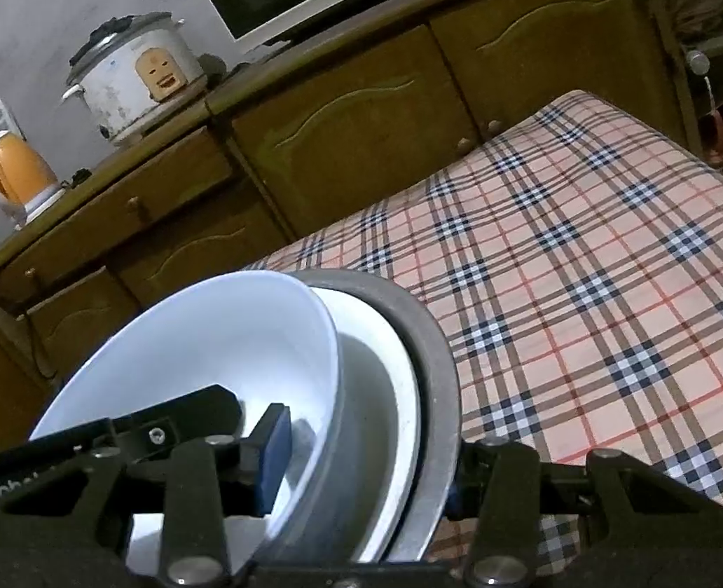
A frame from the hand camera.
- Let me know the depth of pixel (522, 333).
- around 43.1 cm
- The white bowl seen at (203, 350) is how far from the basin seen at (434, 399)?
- around 8.6 cm
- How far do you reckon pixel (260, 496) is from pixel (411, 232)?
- around 57.4 cm
